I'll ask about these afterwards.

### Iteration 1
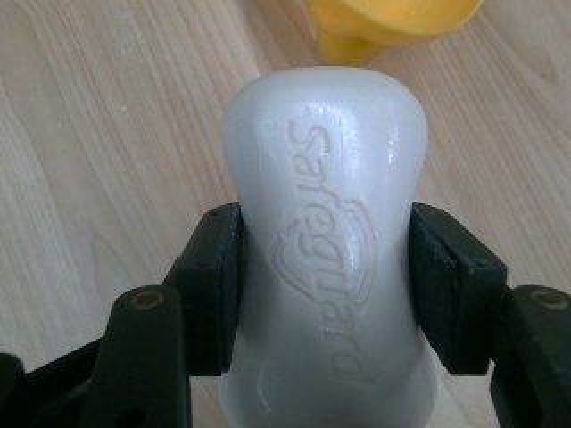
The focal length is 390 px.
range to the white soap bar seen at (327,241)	8.0 cm
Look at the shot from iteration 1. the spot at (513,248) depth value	17.2 cm

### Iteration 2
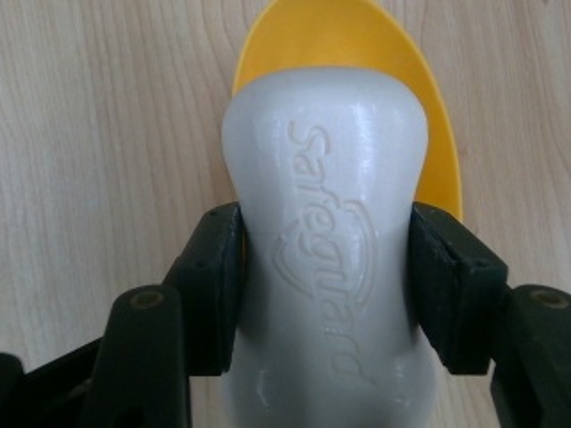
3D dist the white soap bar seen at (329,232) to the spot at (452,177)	7.4 cm
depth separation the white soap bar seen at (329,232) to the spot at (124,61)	9.8 cm

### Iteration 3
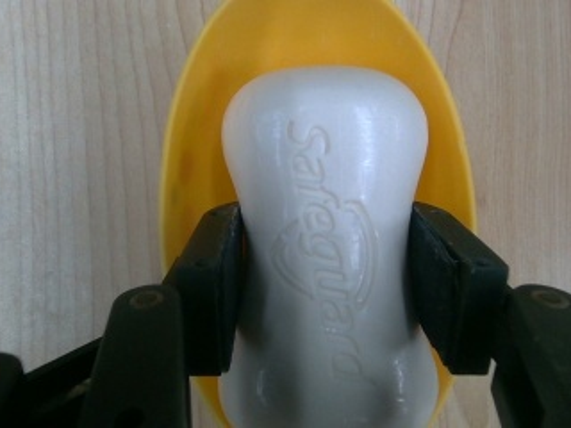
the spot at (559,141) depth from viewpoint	15.6 cm

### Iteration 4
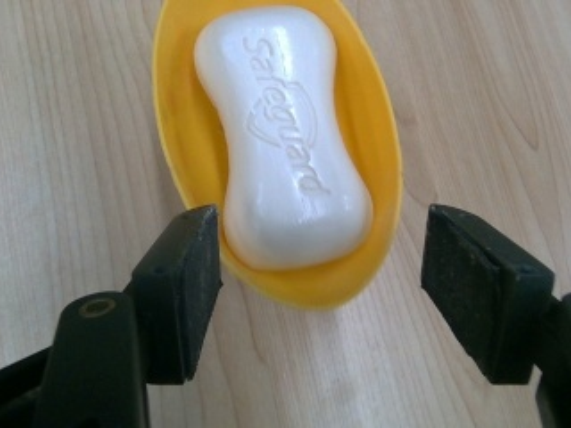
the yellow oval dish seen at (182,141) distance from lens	13.2 cm
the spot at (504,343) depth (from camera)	7.1 cm
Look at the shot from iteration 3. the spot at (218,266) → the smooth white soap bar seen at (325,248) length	2.2 cm
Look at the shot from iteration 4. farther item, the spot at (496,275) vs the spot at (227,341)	the spot at (227,341)
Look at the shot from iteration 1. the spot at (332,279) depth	7.9 cm
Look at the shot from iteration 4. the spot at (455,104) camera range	19.3 cm
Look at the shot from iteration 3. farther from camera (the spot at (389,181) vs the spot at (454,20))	the spot at (454,20)
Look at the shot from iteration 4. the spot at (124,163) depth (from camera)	17.5 cm
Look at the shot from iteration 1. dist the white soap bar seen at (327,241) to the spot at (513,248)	13.2 cm
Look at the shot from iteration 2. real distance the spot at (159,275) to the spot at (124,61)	10.0 cm
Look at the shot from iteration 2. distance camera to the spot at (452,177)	13.4 cm
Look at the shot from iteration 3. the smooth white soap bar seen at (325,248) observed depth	7.9 cm
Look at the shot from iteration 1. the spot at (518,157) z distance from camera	17.5 cm
